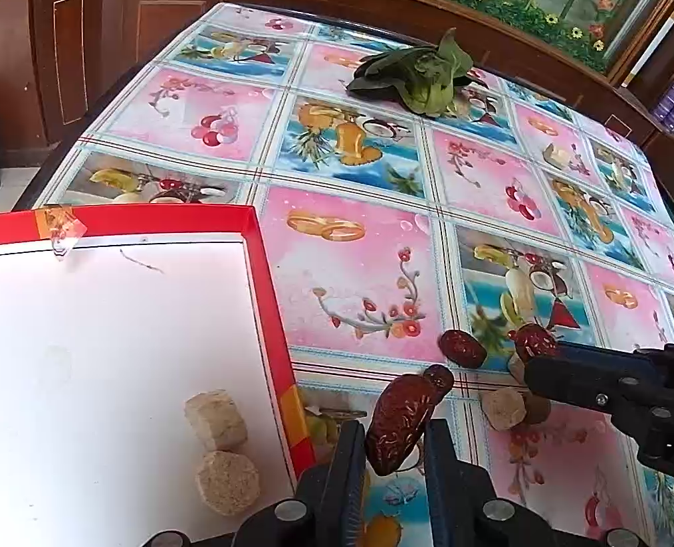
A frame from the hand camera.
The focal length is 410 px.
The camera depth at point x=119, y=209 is 206 millimetres.
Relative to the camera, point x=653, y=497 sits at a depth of 201 millimetres.
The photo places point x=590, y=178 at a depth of 477 millimetres.
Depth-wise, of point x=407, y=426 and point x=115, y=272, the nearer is point x=407, y=426.
